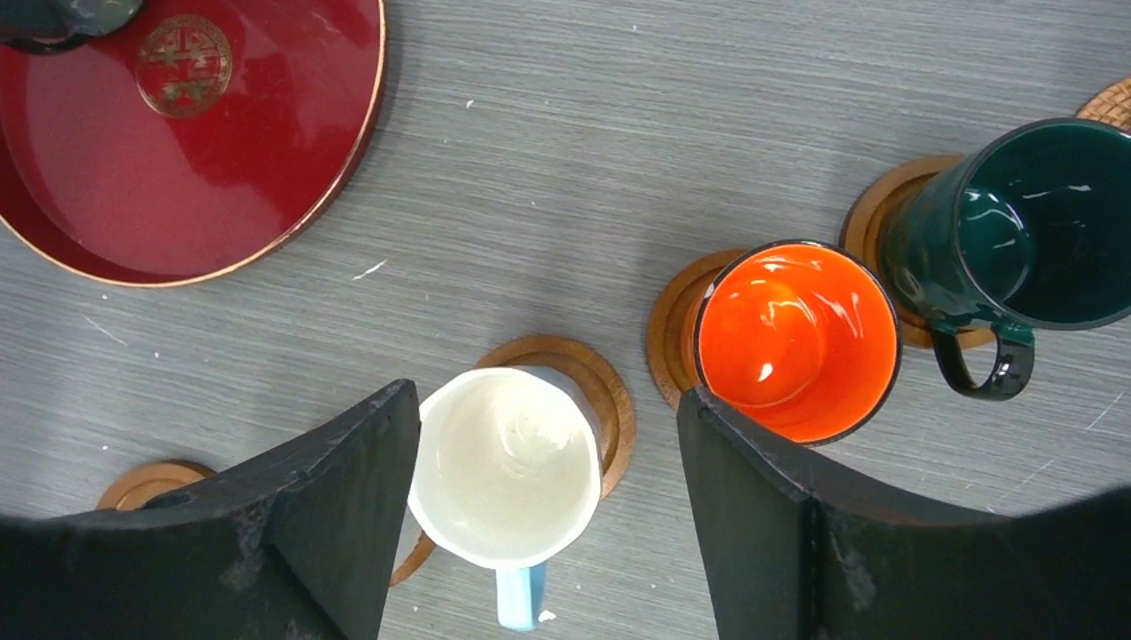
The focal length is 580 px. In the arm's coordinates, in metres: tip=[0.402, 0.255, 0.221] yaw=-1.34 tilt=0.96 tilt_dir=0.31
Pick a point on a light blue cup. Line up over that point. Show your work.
Light blue cup: at (507, 467)
Going straight down, the gripper lands at: (575, 388)
Gap right in the image ≈ -0.031 m
Gap up in the image ≈ -0.035 m
Image right, in the arm's axes = (cos(yaw), sin(yaw)) = (cos(-1.34), sin(-1.34)) = (0.229, -0.973)
Image up, in the arm's axes = (-sin(yaw), cos(yaw)) = (0.973, 0.229)
Move = gap right × image right + gap up × image up = -0.031 × (0.229, -0.973) + (-0.035) × (0.973, 0.229) = (-0.041, 0.022) m
Goal = tip + move = (0.402, 0.255) + (-0.041, 0.022) = (0.361, 0.277) m
Distance to move = √((-0.041)² + 0.022²) = 0.047 m
Lined up to begin with (within 0.02 m)? 0.047 ≥ 0.02, so no
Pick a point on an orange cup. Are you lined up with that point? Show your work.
Orange cup: at (798, 340)
Going straight down, the gripper lands at: (575, 388)
Gap right in the image ≈ 0.118 m
Gap up in the image ≈ 0.024 m
Image right, in the arm's axes = (cos(yaw), sin(yaw)) = (cos(-1.34), sin(-1.34)) = (0.229, -0.973)
Image up, in the arm's axes = (-sin(yaw), cos(yaw)) = (0.973, 0.229)
Move = gap right × image right + gap up × image up = 0.118 × (0.229, -0.973) + 0.024 × (0.973, 0.229) = (0.050, -0.109) m
Goal = tip + move = (0.402, 0.255) + (0.050, -0.109) = (0.452, 0.146) m
Distance to move = √(0.050² + (-0.109)²) = 0.120 m
Lined up (within 0.02 m)? 0.120 ≥ 0.02, so no
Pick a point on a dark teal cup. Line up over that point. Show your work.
Dark teal cup: at (1027, 220)
Going straight down, the gripper lands at: (575, 388)
Gap right in the image ≈ 0.233 m
Gap up in the image ≈ 0.086 m
Image right, in the arm's axes = (cos(yaw), sin(yaw)) = (cos(-1.34), sin(-1.34)) = (0.229, -0.973)
Image up, in the arm's axes = (-sin(yaw), cos(yaw)) = (0.973, 0.229)
Move = gap right × image right + gap up × image up = 0.233 × (0.229, -0.973) + 0.086 × (0.973, 0.229) = (0.137, -0.207) m
Goal = tip + move = (0.402, 0.255) + (0.137, -0.207) = (0.539, 0.048) m
Distance to move = √(0.137² + (-0.207)²) = 0.248 m
Lined up to begin with (within 0.02 m)? 0.248 ≥ 0.02, so no
